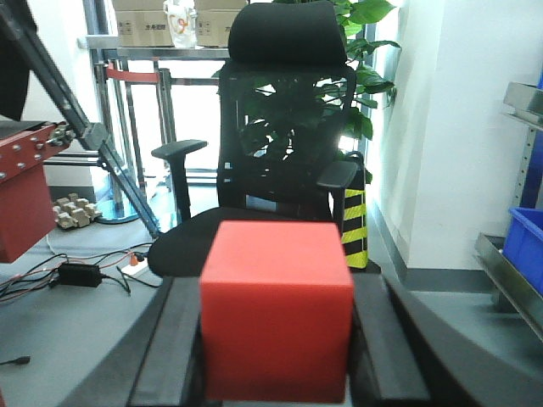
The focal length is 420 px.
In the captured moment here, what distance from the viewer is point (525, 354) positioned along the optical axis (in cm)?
142.4

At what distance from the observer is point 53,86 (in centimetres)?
131.6

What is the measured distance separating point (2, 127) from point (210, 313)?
59.75 inches

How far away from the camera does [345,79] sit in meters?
1.345

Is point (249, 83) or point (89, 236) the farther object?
point (89, 236)

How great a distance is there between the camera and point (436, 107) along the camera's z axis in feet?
4.943

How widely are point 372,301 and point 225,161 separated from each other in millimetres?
1426

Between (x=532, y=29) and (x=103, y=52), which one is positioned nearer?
(x=532, y=29)

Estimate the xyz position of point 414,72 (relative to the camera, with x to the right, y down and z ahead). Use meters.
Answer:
(0.573, -0.470, 1.697)

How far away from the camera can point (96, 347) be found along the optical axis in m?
1.490

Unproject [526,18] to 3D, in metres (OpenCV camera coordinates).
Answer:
(0.820, -0.552, 1.360)

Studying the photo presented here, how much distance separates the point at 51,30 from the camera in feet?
7.237

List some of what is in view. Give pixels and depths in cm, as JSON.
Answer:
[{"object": "magnetic block", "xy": [276, 309], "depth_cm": 8.3}]

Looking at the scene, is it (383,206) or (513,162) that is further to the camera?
(383,206)

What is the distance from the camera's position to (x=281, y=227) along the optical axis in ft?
0.339

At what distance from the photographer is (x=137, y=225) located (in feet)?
7.779

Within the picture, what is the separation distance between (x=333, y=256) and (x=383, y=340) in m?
0.020

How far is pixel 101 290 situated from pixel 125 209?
75.4 cm
